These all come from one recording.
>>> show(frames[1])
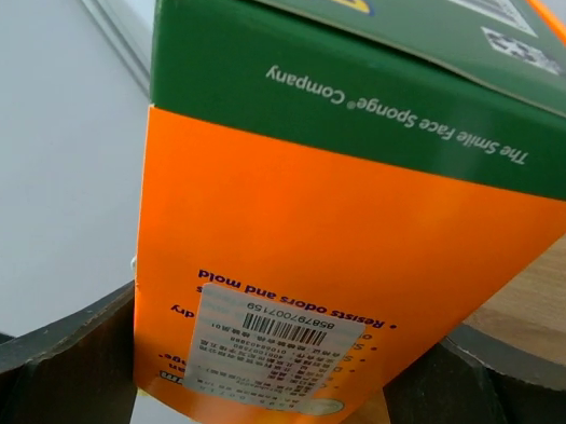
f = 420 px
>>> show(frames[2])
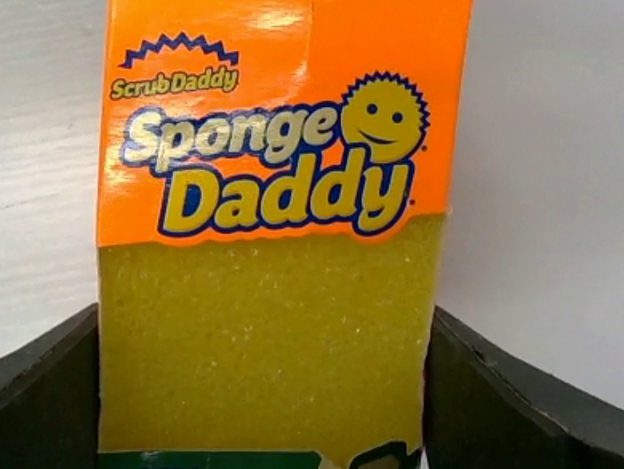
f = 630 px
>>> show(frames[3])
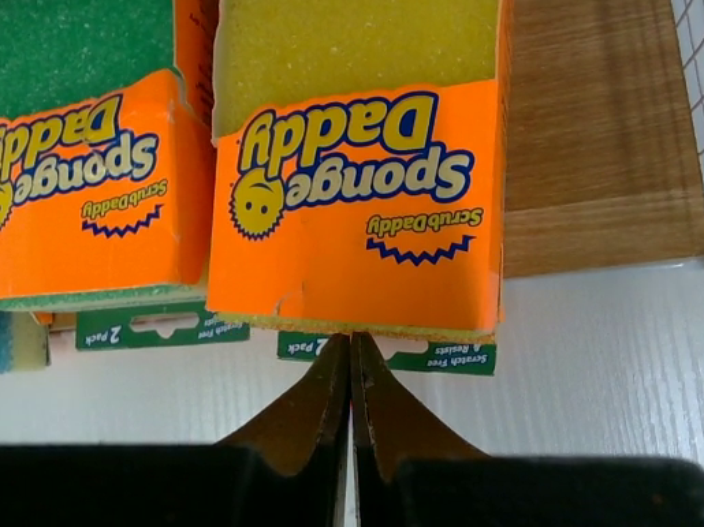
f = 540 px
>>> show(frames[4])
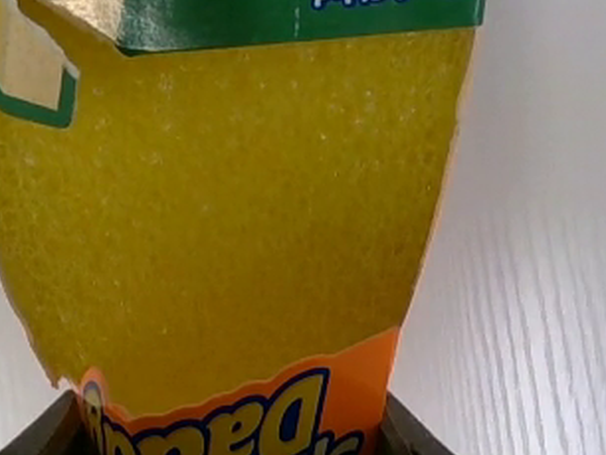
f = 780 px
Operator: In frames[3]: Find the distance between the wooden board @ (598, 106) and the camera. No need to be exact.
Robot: around 150 mm
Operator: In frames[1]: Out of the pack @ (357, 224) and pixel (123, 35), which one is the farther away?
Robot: pixel (123, 35)
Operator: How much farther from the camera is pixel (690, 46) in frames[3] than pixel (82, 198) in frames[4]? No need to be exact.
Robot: 57 mm
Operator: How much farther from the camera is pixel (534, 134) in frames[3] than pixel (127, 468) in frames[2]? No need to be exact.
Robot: 31 mm
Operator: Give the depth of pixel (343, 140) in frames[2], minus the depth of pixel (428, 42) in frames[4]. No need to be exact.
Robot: 27 mm
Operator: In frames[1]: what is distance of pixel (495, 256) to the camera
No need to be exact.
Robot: around 71 mm
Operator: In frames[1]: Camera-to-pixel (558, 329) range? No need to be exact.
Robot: around 150 mm
